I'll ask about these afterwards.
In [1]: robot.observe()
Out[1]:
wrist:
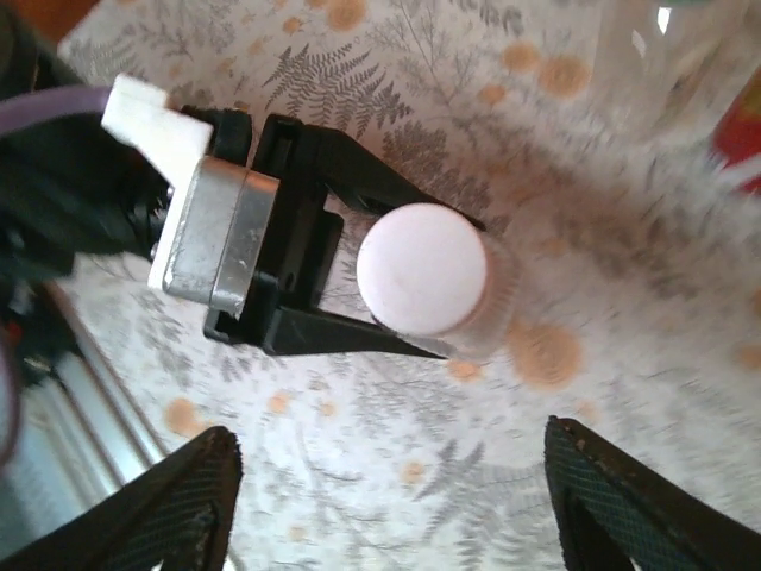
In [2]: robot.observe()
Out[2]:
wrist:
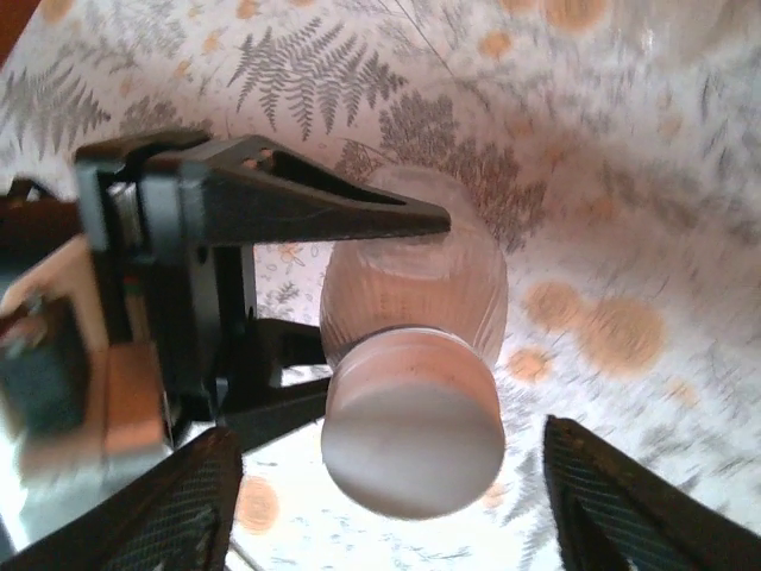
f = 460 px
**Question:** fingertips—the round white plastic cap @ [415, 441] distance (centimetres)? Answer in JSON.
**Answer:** {"result_cm": 0.6}

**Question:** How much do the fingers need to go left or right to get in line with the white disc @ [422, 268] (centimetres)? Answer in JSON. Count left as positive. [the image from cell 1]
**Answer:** {"left_cm": -0.9}

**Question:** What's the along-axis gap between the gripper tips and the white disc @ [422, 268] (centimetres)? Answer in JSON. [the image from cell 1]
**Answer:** {"result_cm": 5.1}

